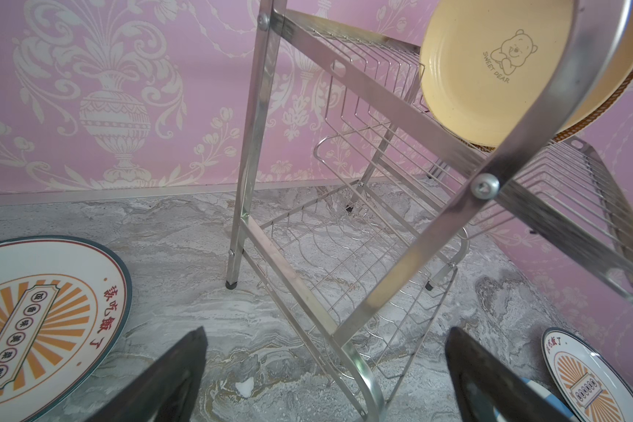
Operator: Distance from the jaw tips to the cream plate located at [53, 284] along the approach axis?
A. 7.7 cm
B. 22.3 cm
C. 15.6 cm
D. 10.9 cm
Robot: C
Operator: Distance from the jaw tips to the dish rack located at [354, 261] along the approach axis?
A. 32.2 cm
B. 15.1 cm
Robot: A
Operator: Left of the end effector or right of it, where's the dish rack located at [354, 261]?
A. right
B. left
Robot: A
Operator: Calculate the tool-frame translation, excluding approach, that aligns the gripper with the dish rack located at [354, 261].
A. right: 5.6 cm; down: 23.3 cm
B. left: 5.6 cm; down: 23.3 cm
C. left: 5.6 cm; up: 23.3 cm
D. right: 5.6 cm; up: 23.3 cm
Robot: A
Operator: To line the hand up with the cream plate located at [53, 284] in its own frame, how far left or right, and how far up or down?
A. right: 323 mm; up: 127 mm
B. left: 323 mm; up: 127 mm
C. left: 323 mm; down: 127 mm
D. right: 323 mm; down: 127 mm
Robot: C
